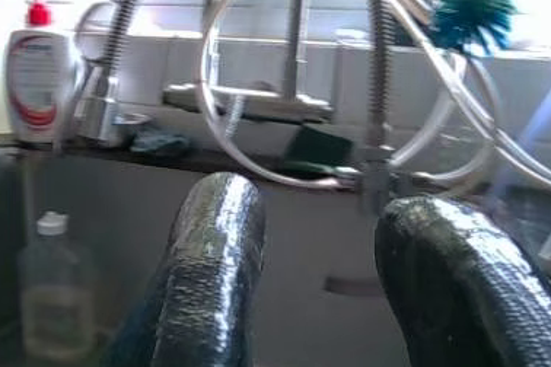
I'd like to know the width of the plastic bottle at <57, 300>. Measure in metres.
0.074 metres.
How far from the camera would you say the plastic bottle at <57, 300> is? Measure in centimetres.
63.5 centimetres.
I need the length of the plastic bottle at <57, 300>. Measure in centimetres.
16.5 centimetres.
